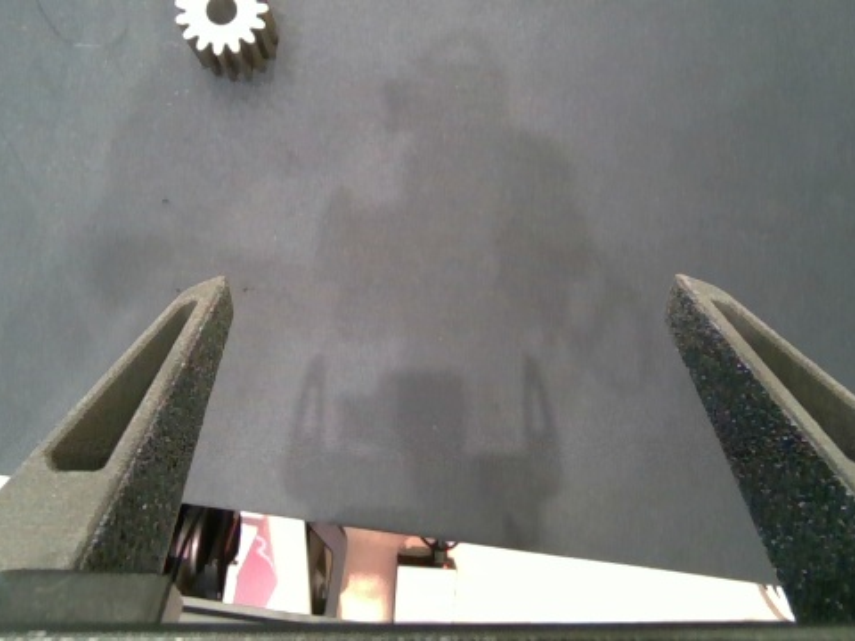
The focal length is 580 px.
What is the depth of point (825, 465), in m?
0.077
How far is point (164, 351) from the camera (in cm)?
10.3
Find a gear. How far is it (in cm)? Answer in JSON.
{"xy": [223, 43], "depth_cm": 26.2}
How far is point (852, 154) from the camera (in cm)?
28.9
